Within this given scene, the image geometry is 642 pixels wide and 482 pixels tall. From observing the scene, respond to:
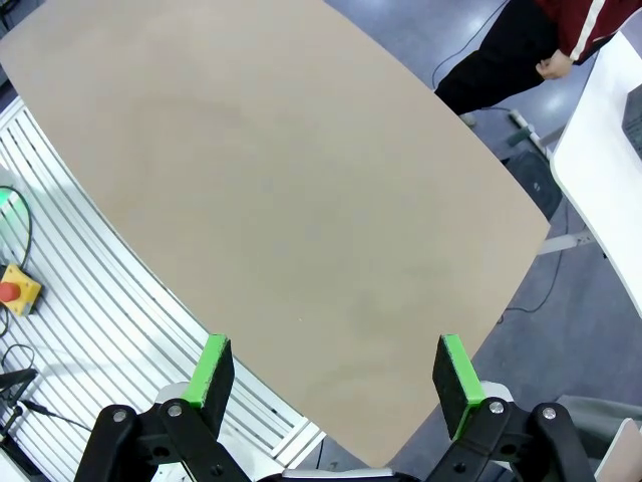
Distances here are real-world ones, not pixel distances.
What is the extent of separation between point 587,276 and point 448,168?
71.72 inches

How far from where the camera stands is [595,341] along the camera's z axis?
1741 millimetres

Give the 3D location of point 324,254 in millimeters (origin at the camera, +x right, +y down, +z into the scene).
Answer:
(3, 8, 561)

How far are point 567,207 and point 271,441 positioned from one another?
2026 mm

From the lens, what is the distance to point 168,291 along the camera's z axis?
2.077ft

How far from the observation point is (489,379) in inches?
61.06

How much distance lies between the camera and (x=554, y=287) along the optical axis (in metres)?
1.719

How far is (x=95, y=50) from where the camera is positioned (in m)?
0.533

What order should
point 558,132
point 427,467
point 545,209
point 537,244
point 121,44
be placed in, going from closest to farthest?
point 121,44
point 537,244
point 545,209
point 427,467
point 558,132

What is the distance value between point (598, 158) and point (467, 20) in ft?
5.752

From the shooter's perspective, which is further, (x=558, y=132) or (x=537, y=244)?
(x=558, y=132)

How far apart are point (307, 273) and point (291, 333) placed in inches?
3.70

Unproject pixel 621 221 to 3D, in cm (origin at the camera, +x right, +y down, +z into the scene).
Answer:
(82.0, -7.6, 75.5)

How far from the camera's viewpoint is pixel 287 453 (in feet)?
2.043

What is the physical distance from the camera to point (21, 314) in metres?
0.512

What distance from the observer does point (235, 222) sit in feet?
1.774

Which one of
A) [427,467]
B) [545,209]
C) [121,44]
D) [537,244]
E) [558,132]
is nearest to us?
[121,44]

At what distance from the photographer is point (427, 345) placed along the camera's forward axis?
572mm

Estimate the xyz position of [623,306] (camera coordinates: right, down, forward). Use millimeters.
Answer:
(2053, 392, 1849)

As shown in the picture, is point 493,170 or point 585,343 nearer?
point 493,170

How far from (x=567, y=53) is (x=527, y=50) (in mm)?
136

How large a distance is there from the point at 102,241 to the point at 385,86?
24.42 inches

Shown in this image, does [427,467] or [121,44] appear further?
[427,467]
